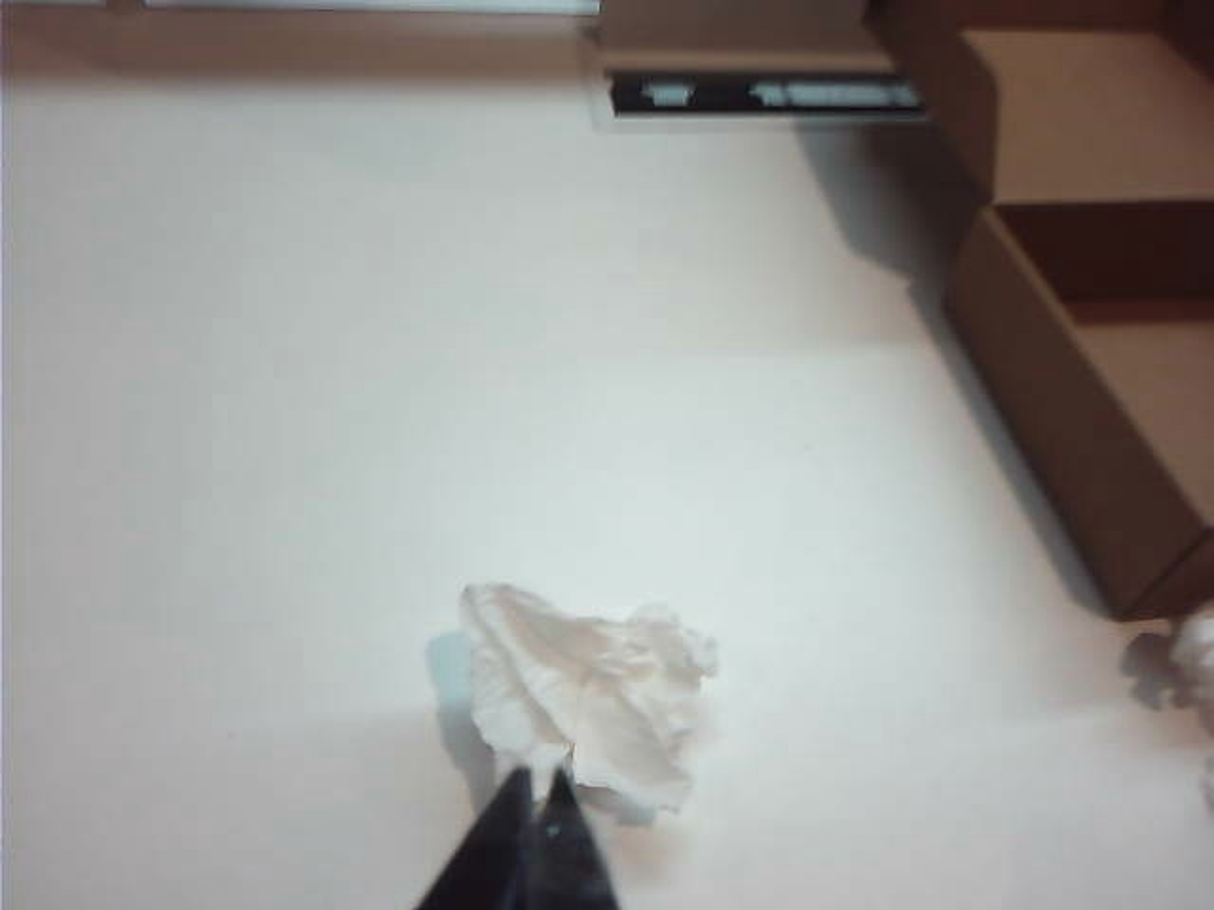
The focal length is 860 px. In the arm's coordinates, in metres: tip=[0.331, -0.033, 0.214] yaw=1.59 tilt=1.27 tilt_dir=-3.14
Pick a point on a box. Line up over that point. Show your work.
Box: pixel (1046, 380)
Where the gripper would land: below the image
Error right in the image ≈ 0.192 m
Error up in the image ≈ 0.239 m
Image right, in the arm's axes = (cos(yaw), sin(yaw)) = (cos(1.59), sin(1.59)) = (-0.019, 1.000)
Image up, in the arm's axes = (-sin(yaw), cos(yaw)) = (-1.000, -0.019)
Move = error right × image right + error up × image up = 0.192 × (-0.019, 1.000) + 0.239 × (-1.000, -0.019) = (-0.243, 0.187) m
Goal = tip + move = (0.331, -0.033) + (-0.243, 0.187) = (0.088, 0.154) m
Distance to move = √((-0.243)² + 0.187²) = 0.307 m
Lined up already (within 0.02 m)? 0.307 ≥ 0.02, so no
